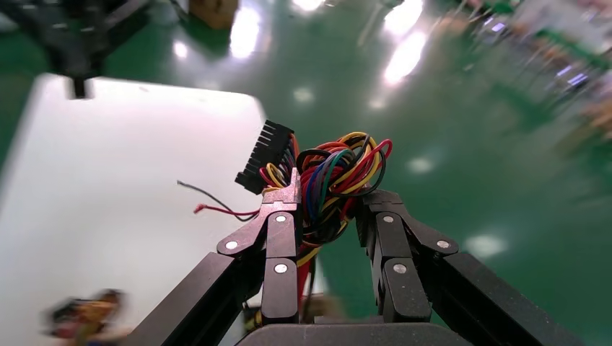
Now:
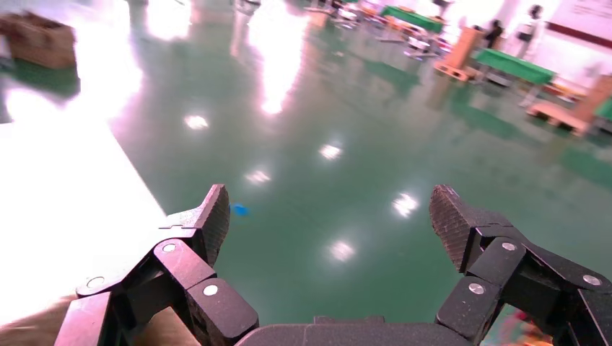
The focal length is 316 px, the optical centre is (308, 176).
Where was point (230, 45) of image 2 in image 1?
[360, 34]
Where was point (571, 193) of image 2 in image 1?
out of view
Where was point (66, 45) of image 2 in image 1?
[229, 10]
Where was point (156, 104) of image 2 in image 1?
[287, 79]
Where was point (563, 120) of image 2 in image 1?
out of view
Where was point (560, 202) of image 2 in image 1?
out of view
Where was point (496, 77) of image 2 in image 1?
out of view
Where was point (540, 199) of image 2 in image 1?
out of view
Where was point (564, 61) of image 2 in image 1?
out of view
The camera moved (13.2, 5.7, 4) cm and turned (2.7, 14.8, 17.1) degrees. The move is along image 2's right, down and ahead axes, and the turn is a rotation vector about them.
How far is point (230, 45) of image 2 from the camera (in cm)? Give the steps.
Match in image 1: (360, 34)
Lens distortion: small
Without the rotation = (360, 34) rotated by (-2.7, -14.8, -17.1) degrees = (237, 54)
Disparity in y = 54 − 45 = 9 px, too small to triangulate
Depth ≈ 384.8 cm
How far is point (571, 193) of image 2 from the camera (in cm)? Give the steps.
Match in image 1: out of view, so can't triangulate
Depth ≈ 324.0 cm
